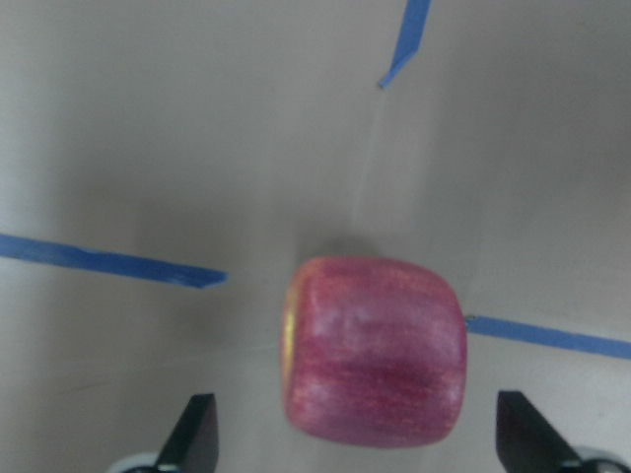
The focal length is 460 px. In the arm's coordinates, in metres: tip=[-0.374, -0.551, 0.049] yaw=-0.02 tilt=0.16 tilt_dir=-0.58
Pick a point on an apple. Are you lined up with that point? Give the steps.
Apple: pixel (373, 339)
Spot straight below the gripper: (353, 402)
Gap right in the picture ≈ 0.008 m
Gap up in the picture ≈ 0.023 m
Picture right, in the arm's axes = (cos(yaw), sin(yaw)) = (cos(-0.02), sin(-0.02)) = (1.000, -0.020)
Picture up, in the arm's axes = (-sin(yaw), cos(yaw)) = (0.020, 1.000)
Move = gap right · picture right + gap up · picture up = 0.008 · (1.000, -0.020) + 0.023 · (0.020, 1.000) = (0.008, 0.023) m
New position = tip + move = (-0.374, -0.551) + (0.008, 0.023) = (-0.366, -0.528) m
Length of the move = √(0.008² + 0.023²) = 0.024 m
Lined up (within 0.02 m)? 0.024 ≥ 0.02, so no
